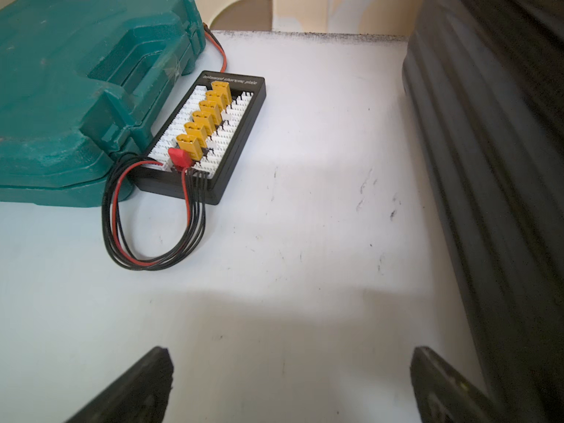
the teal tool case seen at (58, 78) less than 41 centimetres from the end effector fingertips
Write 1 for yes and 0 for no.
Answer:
1
